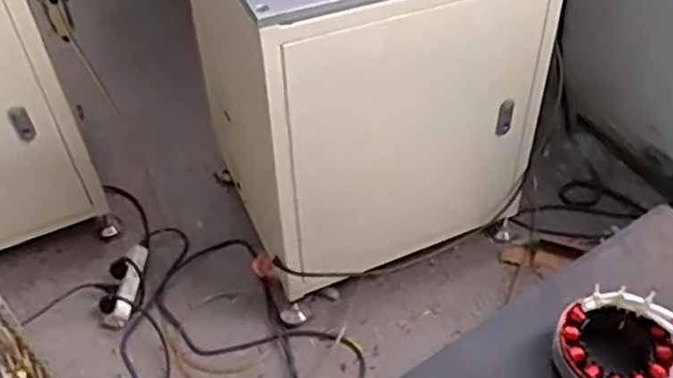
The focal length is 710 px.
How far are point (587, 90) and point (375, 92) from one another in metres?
0.893

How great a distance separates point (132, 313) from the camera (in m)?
1.539

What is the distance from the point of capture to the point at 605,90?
187.1 cm

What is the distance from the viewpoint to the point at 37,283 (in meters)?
1.594

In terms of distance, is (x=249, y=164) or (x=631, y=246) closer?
(x=631, y=246)

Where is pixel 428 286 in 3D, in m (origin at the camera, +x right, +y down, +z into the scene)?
(0.201, 0.210, 1.550)

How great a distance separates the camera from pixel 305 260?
1.382 metres

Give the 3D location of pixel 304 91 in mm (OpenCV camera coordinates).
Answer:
(-50, -155, 1131)

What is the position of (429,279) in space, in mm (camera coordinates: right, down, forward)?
(202, 194, 1544)

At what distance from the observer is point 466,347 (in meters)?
0.570

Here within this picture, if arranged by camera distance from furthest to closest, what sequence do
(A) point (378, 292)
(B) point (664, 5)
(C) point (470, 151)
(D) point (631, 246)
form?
(B) point (664, 5) → (A) point (378, 292) → (C) point (470, 151) → (D) point (631, 246)

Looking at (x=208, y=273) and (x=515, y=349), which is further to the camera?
(x=208, y=273)

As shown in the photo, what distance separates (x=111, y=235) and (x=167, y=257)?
7.03 inches

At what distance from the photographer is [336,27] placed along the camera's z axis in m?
1.042

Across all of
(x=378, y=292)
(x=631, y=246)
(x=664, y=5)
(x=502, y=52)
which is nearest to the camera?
(x=631, y=246)

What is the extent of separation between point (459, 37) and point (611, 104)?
35.48 inches

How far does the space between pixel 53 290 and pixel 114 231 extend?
0.631ft

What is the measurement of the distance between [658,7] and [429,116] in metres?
0.838

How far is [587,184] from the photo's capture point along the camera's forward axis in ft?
5.753

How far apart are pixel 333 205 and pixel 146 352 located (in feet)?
1.660

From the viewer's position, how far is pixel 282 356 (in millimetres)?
1477

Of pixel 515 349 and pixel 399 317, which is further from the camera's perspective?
pixel 399 317

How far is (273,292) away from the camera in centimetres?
152.3
